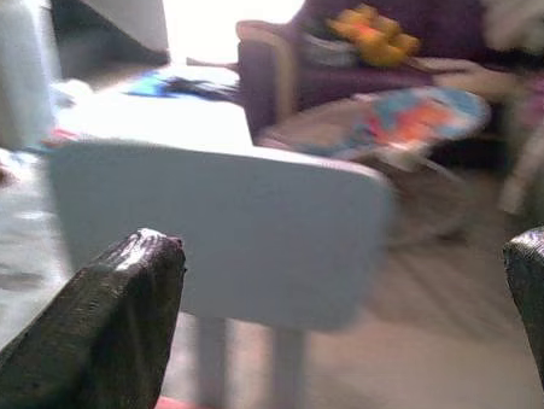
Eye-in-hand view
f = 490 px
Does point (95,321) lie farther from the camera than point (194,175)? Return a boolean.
False

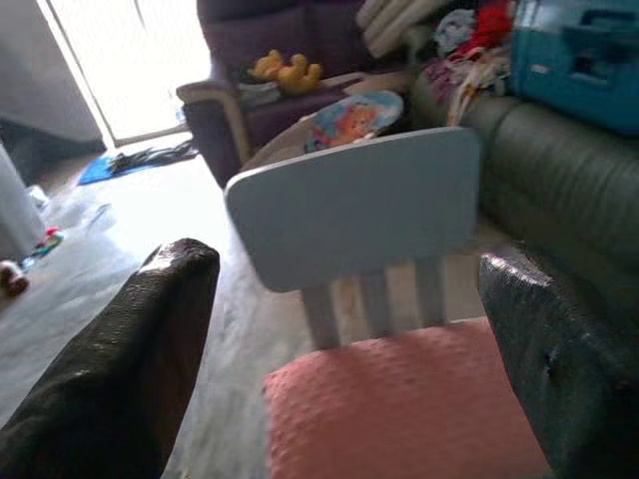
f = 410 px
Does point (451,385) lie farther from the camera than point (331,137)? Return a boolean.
False

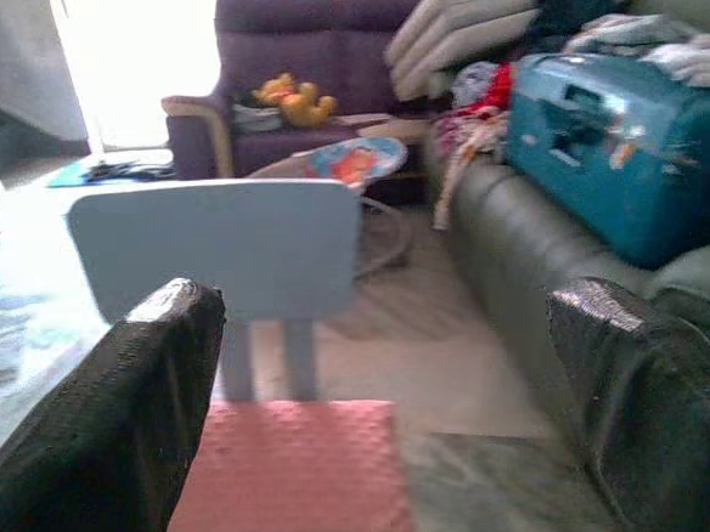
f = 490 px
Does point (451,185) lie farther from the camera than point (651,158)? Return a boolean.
True

